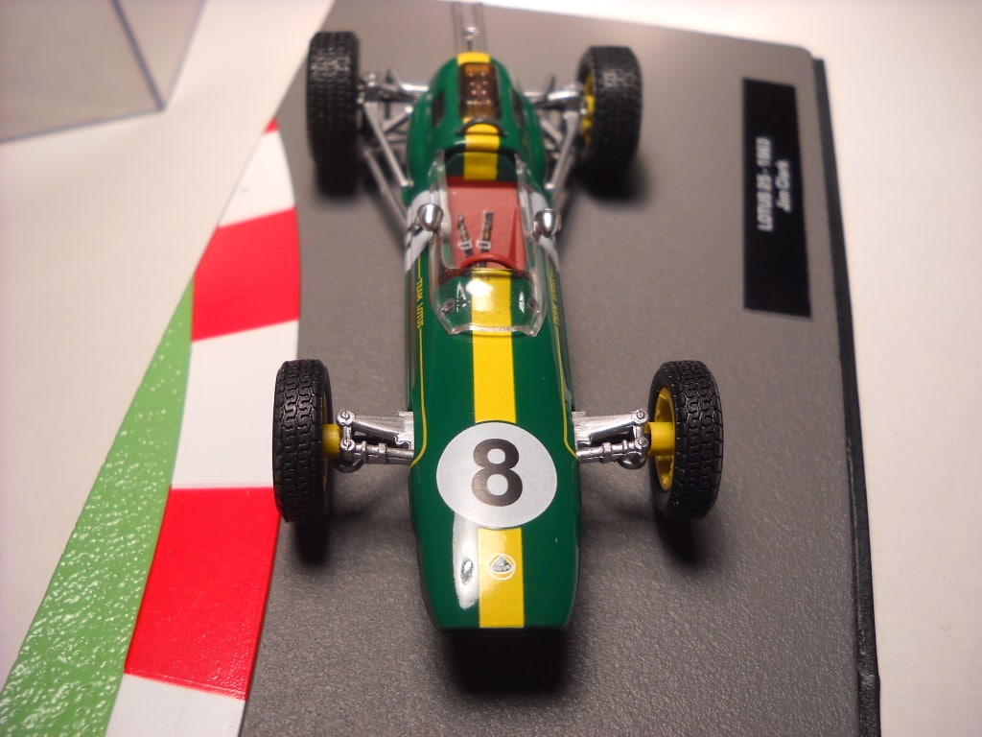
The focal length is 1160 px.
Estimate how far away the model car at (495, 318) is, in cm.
11.4
